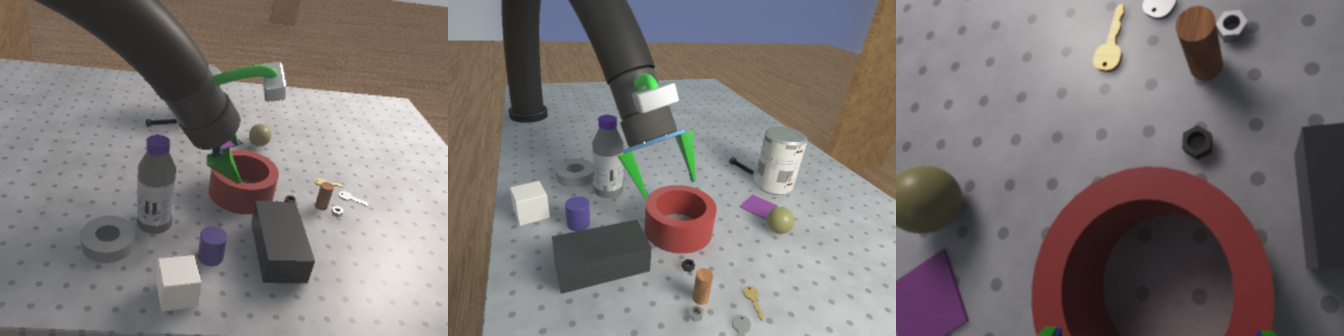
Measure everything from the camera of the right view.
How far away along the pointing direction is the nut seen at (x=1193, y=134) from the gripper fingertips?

Roughly 10.1 centimetres ahead of the tips.

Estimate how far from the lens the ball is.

Close to 21.6 centimetres.

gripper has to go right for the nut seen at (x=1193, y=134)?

Yes

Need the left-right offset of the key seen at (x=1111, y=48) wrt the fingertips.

3.3 centimetres left to line up with the key seen at (x=1111, y=48).

